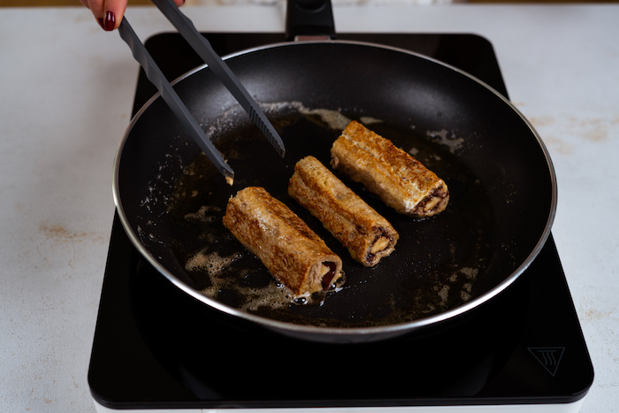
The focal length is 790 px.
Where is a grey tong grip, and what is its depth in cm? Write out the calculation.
Location: (173, 99)
Edge pixels: (120, 23), (230, 179)
Apparent size = sqrt((230 - 120)**2 + (179 - 23)**2) = 191 px
Real size ~ 12.1 cm
Distance from the camera = focal length * real size / apparent size = 790 * 12.1 / 191 = 50.0 cm
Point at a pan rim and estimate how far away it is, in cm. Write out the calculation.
Location: (332, 330)
Edge pixels: (119, 213), (547, 234)
Apparent size = sqrt((547 - 119)**2 + (234 - 213)**2) = 429 px
Real size ~ 24.1 cm
Distance from the camera = focal length * real size / apparent size = 790 * 24.1 / 429 = 44.4 cm
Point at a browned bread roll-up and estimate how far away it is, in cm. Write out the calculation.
Location: (282, 241)
Edge pixels: (233, 196), (330, 286)
Apparent size = sqrt((330 - 233)**2 + (286 - 196)**2) = 132 px
Real size ~ 8.8 cm
Distance from the camera = focal length * real size / apparent size = 790 * 8.8 / 132 = 52.7 cm
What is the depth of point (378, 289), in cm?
52.7
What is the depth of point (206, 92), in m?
0.635
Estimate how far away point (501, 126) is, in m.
0.611
